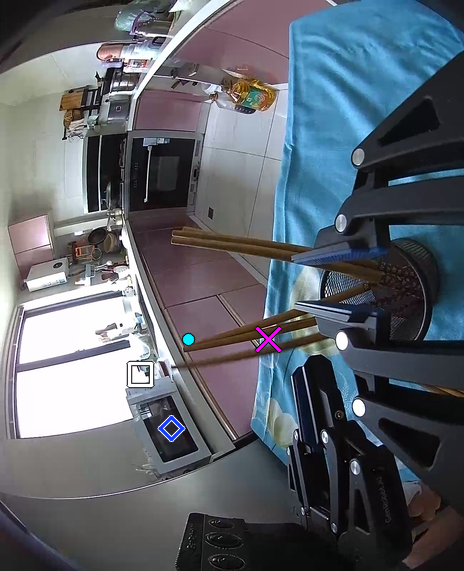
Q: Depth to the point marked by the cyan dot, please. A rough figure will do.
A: 95 centimetres.
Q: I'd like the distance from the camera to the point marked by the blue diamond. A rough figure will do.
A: 75 centimetres.
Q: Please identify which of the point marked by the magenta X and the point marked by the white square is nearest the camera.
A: The point marked by the magenta X.
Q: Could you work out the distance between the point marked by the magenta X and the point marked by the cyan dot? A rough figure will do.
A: 66 centimetres.
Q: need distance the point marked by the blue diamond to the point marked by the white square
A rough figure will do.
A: 84 centimetres.
